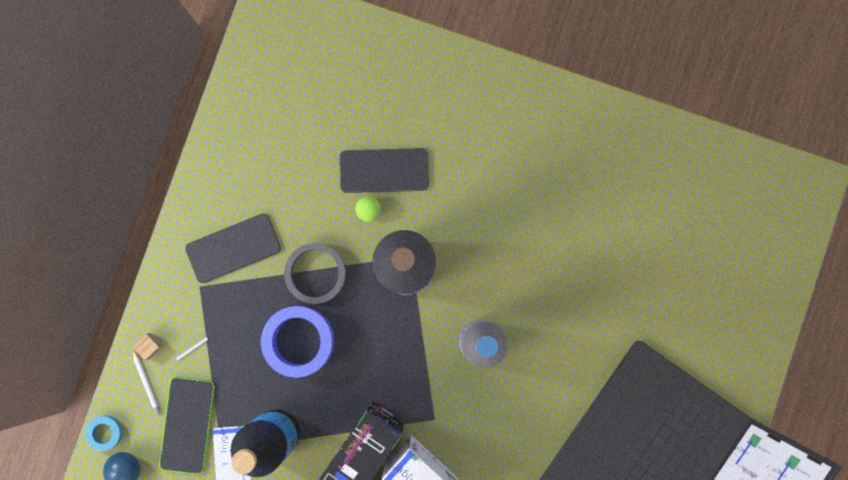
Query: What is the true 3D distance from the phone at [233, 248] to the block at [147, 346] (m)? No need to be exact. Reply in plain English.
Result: Measured in 3D, the distance from the phone at [233, 248] to the block at [147, 346] is 0.2 metres.
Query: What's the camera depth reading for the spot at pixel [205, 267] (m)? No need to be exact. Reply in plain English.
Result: The spot at pixel [205, 267] is at a depth of 1.6 metres.
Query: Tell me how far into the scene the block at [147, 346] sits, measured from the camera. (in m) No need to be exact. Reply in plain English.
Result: Looking through the camera, the block at [147, 346] is about 1.6 metres away.
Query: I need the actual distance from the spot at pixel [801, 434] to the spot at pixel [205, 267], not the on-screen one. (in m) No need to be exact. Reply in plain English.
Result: The spot at pixel [801, 434] and the spot at pixel [205, 267] sit about 1.5 metres from each other.
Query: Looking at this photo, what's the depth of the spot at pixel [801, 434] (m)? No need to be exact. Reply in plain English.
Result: Relative to the camera, the spot at pixel [801, 434] sits at a depth of 2.4 metres.
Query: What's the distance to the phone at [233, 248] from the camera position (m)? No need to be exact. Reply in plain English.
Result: The phone at [233, 248] has a depth from the camera of 1.6 metres.
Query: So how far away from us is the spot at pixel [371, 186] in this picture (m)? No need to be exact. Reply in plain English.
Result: Measured from the camera, the spot at pixel [371, 186] is 1.6 metres away.
